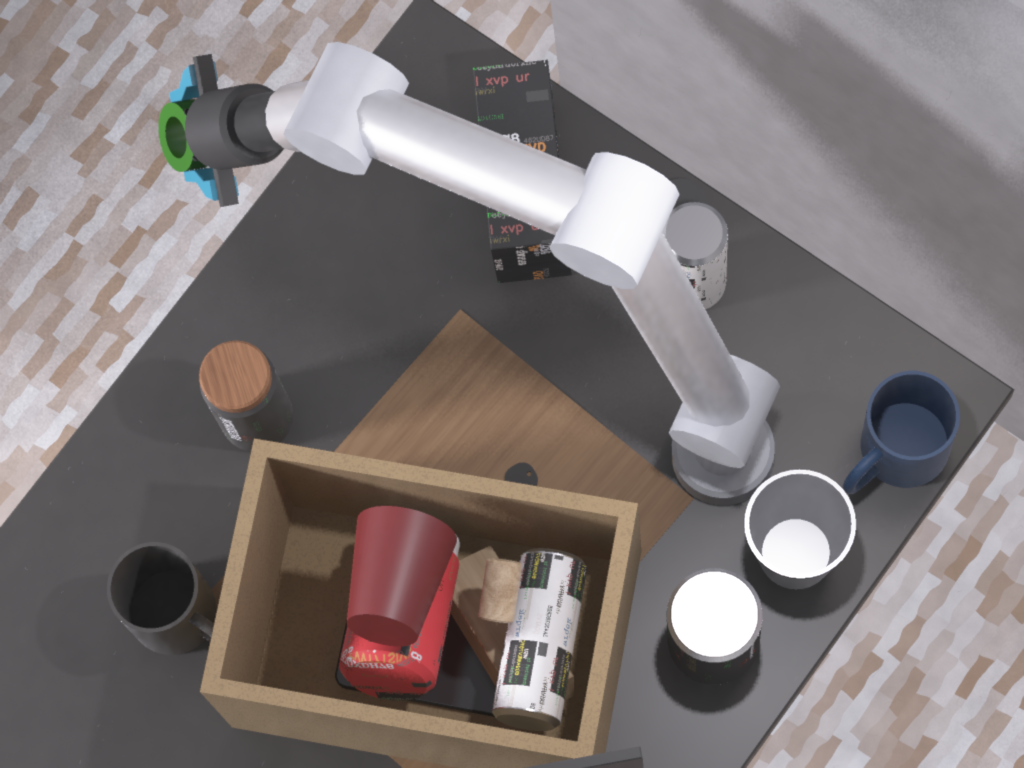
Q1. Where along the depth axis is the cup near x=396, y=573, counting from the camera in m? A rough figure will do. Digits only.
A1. 2.3

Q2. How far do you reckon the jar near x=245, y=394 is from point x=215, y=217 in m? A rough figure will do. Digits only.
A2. 1.0

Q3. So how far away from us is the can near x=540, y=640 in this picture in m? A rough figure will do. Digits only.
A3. 2.4

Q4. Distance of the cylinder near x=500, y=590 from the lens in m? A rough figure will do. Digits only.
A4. 2.4

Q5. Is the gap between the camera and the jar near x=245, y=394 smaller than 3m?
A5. Yes.

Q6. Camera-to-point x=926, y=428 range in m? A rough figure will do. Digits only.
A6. 2.5

